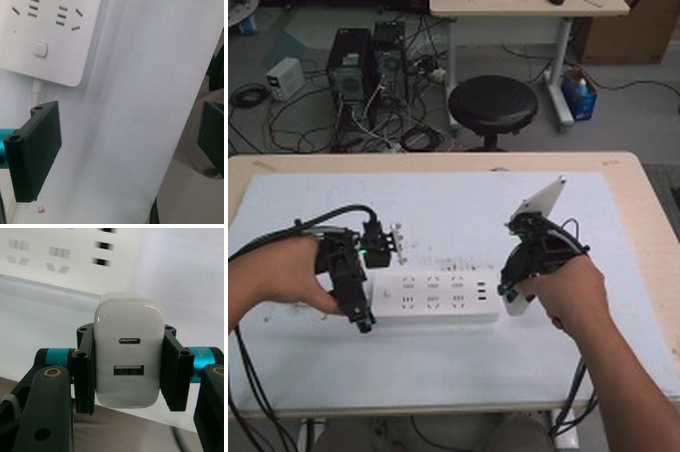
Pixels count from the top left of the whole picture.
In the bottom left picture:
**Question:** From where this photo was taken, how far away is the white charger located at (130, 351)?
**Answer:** About 0.099 m

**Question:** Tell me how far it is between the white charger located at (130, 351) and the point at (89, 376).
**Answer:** About 0.025 m

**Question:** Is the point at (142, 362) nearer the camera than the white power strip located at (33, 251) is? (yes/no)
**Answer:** Yes

